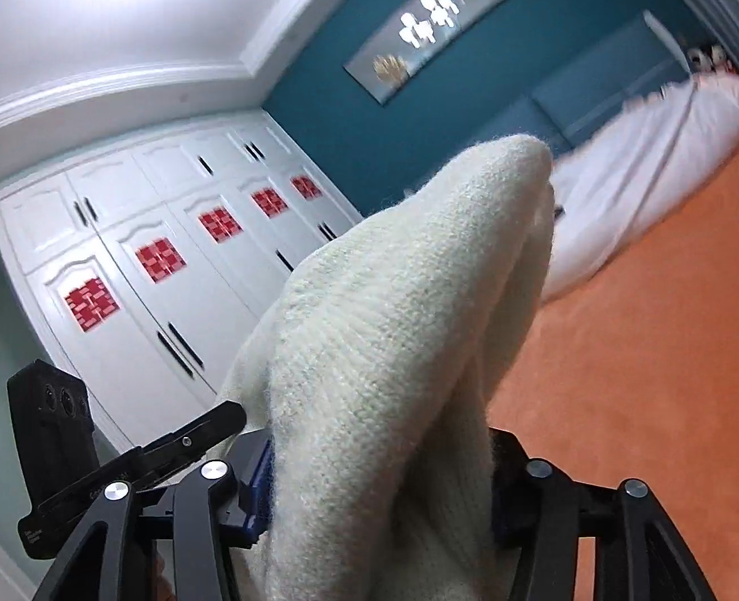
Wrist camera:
Operator: Give the depth of point (134, 175) relative to the camera.
[A] 3.87 m
[B] 0.76 m
[C] 1.31 m
[D] 2.25 m
Robot: [C]
Operator: depth from camera for the wardrobe seen at (146, 253)
[A] 1.22 m
[B] 2.68 m
Robot: [A]
Operator: Not the pixel distance, the real one: how far is point (258, 292) from the wardrobe seen at (146, 253)?
[A] 1.05 m
[B] 0.55 m
[C] 0.15 m
[D] 0.29 m
Robot: [B]
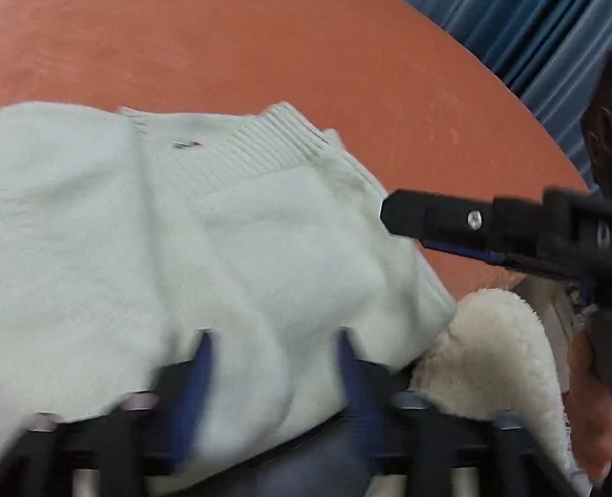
Operator: Give the depth of point (379, 187) relative to the camera.
[A] 0.28 m
[B] 0.51 m
[C] 0.94 m
[D] 0.15 m
Robot: [A]
Operator: depth from camera for the orange bed cover seen at (220, 43)
[A] 0.40 m
[B] 1.20 m
[C] 0.69 m
[D] 0.23 m
Robot: [A]
Operator: Not the pixel distance, the real one: how far is the orange bed cover seen at (220, 43) from point (77, 475)?
[A] 0.26 m
[B] 0.48 m
Robot: [B]
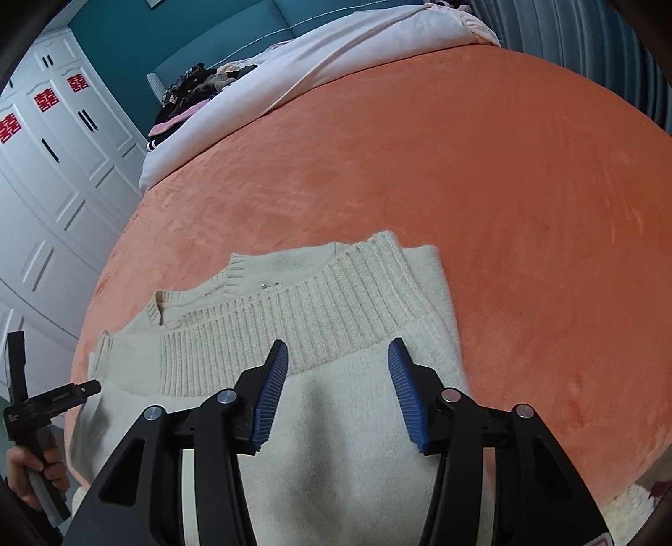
Operator: Give the depth of point (528, 261) relative to the camera.
[A] 0.07 m
[B] 0.16 m
[C] 0.10 m
Robot: [B]
Operator: depth from camera for point (522, 361)
[A] 0.20 m
[B] 0.49 m
[C] 0.31 m
[D] 0.13 m
Robot: [D]
Operator: Not the pixel distance, the real one: how far is point (243, 111) from the cream knit sweater seen at (336, 303)?
[A] 1.75 m
[B] 0.83 m
Robot: [B]
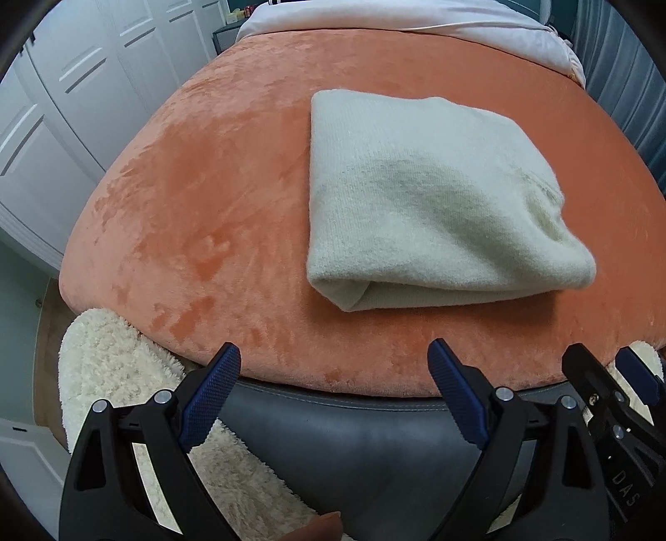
Operator: Give the depth of point (372, 307) relative to the camera.
[A] 0.09 m
[B] 0.37 m
[C] 0.18 m
Robot: [C]
Operator: depth from camera for the sweater seen at (433, 200)
[A] 0.07 m
[B] 0.15 m
Robot: [B]
Operator: Not the pixel distance, the real one: how far is the sweater seen at (433, 200) from point (167, 85)?
[A] 3.24 m
[B] 1.53 m
Robot: [B]
